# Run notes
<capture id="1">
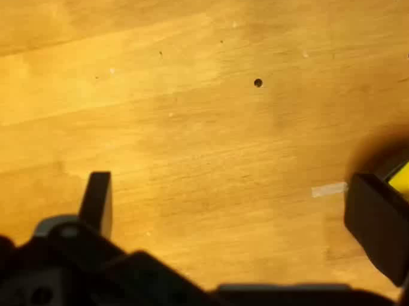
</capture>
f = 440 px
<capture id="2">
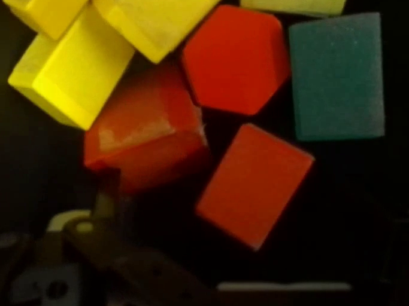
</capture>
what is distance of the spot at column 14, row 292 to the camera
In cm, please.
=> Approximately 9.2 cm.
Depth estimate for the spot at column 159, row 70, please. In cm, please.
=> Approximately 15.5 cm.
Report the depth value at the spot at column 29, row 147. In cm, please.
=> Approximately 14.4 cm.
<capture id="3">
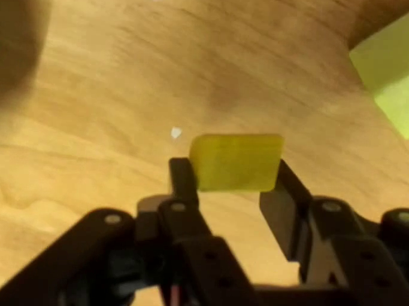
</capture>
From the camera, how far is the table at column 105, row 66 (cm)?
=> Approximately 19.7 cm.
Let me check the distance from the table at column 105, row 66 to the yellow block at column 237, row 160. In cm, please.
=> Approximately 8.3 cm.
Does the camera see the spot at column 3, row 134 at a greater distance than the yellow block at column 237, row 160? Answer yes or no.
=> Yes.
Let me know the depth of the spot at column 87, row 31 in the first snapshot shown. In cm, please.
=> Approximately 46.8 cm.
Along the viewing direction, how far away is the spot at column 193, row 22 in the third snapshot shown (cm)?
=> Approximately 18.4 cm.
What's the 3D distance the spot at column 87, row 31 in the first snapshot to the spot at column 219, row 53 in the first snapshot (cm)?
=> Approximately 14.5 cm.
